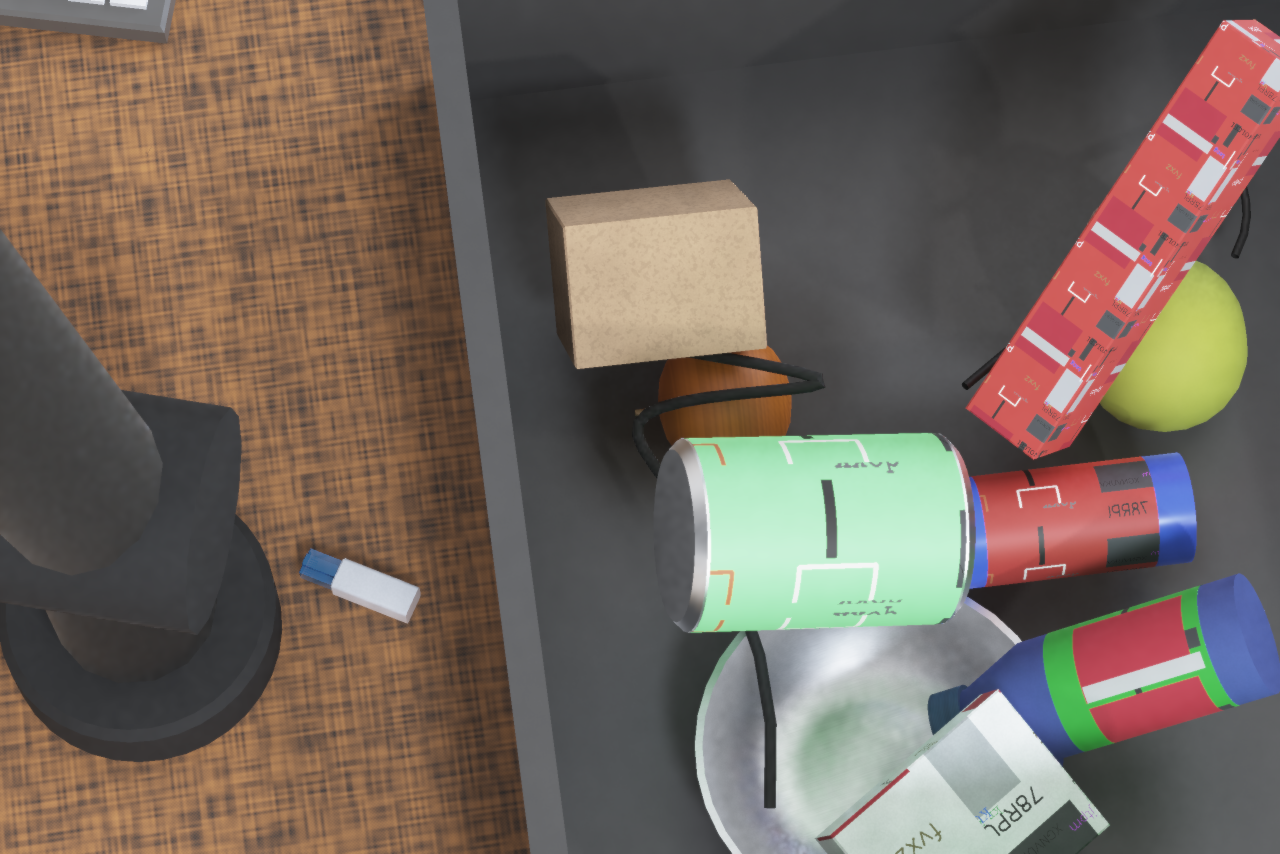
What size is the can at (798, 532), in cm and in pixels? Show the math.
True size ~ 12.5 cm
Edges: (654, 536), (975, 528)
Size in the image = sqrt((975 - 654)**2 + (536 - 528)**2) = 321 px
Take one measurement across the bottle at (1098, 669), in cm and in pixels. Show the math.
True size ~ 4.8 cm
Edges: (1083, 622), (1120, 740)
Size in the image = sqrt((1120 - 1083)**2 + (740 - 622)**2) = 124 px
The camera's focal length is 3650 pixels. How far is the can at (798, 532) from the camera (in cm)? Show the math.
Depth = focal length * true size / size in the image = 3650 * 12.5 / 321 = 142.1 cm
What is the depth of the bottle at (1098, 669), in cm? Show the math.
Depth = focal length * true size / size in the image = 3650 * 4.8 / 124 = 141.3 cm
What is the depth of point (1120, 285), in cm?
141.5
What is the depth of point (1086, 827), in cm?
140.3
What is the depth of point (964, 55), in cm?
161.4
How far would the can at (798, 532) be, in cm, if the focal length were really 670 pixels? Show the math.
Depth = focal length * true size / size in the image = 670 * 12.5 / 321 = 26.1 cm
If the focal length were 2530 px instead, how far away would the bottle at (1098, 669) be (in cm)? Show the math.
Depth = focal length * true size / size in the image = 2530 * 4.8 / 124 = 97.9 cm
